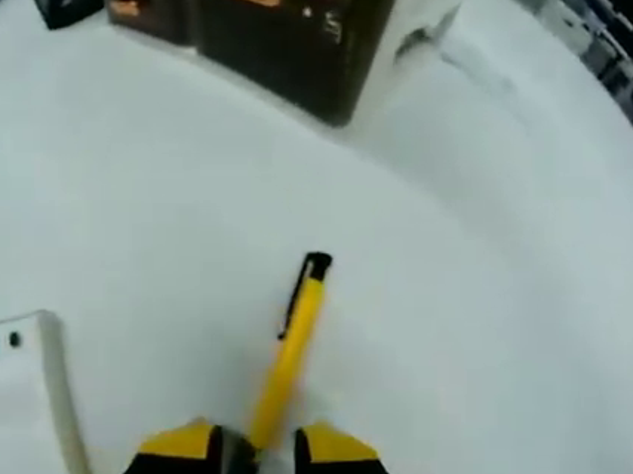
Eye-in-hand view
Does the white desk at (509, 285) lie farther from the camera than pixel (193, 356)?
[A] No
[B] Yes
[B] Yes

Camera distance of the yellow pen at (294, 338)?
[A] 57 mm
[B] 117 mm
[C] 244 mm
[B] 117 mm

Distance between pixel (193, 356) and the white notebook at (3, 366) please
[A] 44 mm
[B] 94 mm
[B] 94 mm

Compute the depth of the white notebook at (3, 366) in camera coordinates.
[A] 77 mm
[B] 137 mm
[A] 77 mm

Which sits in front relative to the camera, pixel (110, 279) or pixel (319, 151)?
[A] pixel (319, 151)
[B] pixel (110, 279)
[B] pixel (110, 279)

